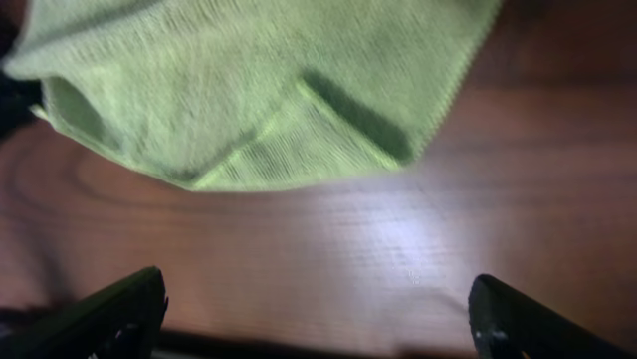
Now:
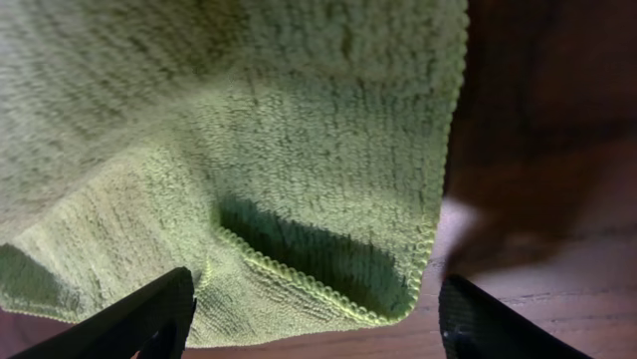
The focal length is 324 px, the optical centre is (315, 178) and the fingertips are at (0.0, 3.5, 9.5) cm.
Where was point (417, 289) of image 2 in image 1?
[420, 152]
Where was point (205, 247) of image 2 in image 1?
[272, 112]
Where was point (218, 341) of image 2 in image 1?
[254, 182]
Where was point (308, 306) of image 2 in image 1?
[349, 148]
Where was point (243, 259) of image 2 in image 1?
[316, 110]
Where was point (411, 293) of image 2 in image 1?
[416, 153]
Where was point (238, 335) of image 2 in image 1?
[273, 179]
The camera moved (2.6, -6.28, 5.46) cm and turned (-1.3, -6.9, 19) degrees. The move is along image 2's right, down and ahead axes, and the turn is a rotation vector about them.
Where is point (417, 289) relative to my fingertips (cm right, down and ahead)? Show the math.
In image 1: (420, 152)
Lens distortion: small
Without the rotation = (420, 152) rotated by (1.3, 6.9, -19) degrees = (448, 102)
Parallax in y = 102 − 289 = -187 px
Pixels from centre = 102 − 178 = -76 px
Depth = (focal length × move down − pixels from centre × move ahead) / parallax = (324 × (-6.28) − (-76) × 5.46) / (-187) = (-2034.72 − (-414.96)) / (-187) = -1619.76 / (-187) = 8.7 cm
Right of the camera = (x − centre x) × depth / focal length = (417 − 315) × 8.7 / 324 = 2.7 cm
Down from the camera = (y − centre y) × depth / focal length = (289 − 178) × 8.7 / 324 = 3.0 cm
From the fingertips = (right, down, depth) − fingertips = (2.7, 3.0, 8.7) − (0.0, 3.5, 9.5) = (2.7, -0.5, -0.8) cm
Between the fingers? maybe
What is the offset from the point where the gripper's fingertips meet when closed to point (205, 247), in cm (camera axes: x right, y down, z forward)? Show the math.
In image 1: (272, 112)
Lens distortion: small
Without the rotation = (272, 112) rotated by (1.3, 6.9, -19) degrees = (290, 116)
Parallax in y = 116 − 247 = -131 px
Pixels from centre = 116 − 178 = -62 px
Depth = (focal length × move down − pixels from centre × move ahead) / parallax = (324 × (-6.28) − (-62) × 5.46) / (-131) = (-2034.72 − (-338.52)) / (-131) = -1696.2 / (-131) = 12.9 cm
Right of the camera = (x − centre x) × depth / focal length = (205 − 315) × 12.9 / 324 = -4.4 cm
Down from the camera = (y − centre y) × depth / focal length = (247 − 178) × 12.9 / 324 = 2.7 cm
From the fingertips = (right, down, depth) − fingertips = (-4.4, 2.7, 12.9) − (0.0, 3.5, 9.5) = (-4.4, -0.8, 3.4) cm
Between the fingers? no
